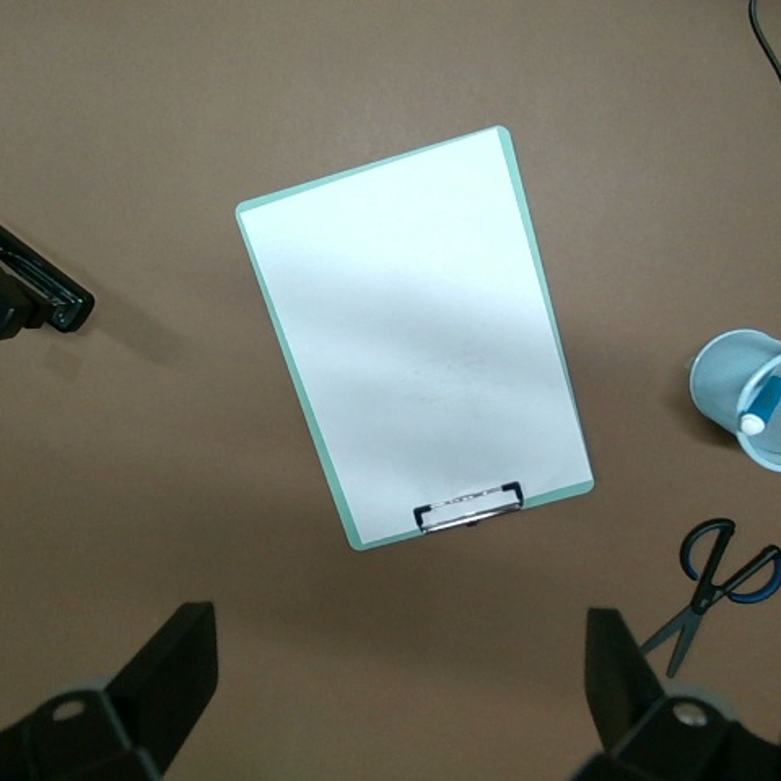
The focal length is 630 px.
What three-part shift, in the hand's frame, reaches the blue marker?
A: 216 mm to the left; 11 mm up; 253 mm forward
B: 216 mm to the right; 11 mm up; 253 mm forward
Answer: B
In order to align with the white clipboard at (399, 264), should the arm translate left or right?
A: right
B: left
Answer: B
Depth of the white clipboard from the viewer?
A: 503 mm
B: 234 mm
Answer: A
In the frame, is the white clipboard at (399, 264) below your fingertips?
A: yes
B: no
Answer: B
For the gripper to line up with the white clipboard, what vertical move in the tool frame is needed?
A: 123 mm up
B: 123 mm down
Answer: A
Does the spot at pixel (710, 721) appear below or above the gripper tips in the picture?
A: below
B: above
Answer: A
